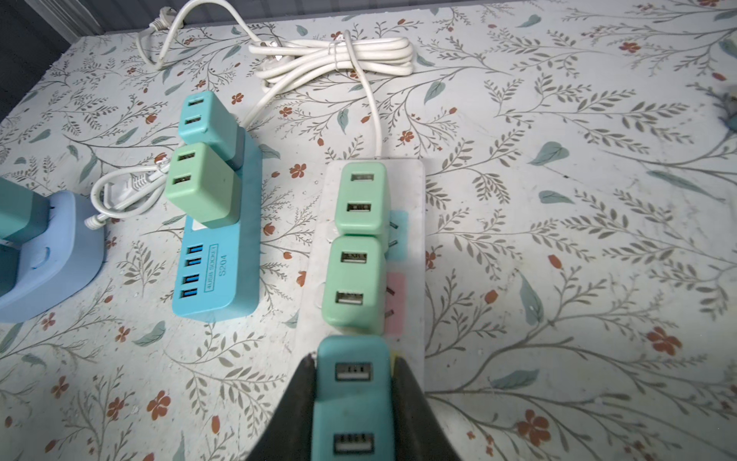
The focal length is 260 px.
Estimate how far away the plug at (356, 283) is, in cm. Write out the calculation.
Actual span ≈ 2.8 cm
Endpoints: (326, 280), (385, 286)
Span in the image = sqrt((385 - 326)^2 + (286 - 280)^2) = 59 px
Distance = focal length * actual span / span in the image = 260 * 2.8 / 59 = 12.3 cm
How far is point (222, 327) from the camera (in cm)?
20.0
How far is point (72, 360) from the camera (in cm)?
21.1
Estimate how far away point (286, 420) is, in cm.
6.4
